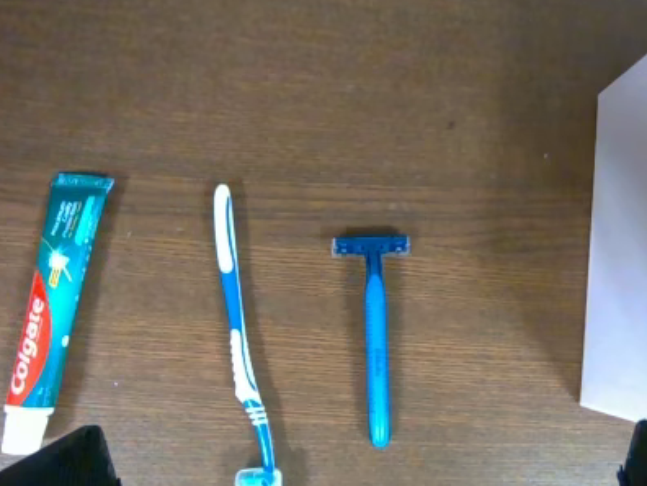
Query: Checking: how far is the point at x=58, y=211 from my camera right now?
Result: Its depth is about 0.294 meters.
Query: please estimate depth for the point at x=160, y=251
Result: That's 0.303 meters.
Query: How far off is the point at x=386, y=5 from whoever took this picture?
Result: It's 0.329 meters away.
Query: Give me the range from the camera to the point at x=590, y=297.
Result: Estimated at 0.294 meters.
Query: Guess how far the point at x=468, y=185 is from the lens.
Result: Roughly 0.309 meters from the viewpoint.
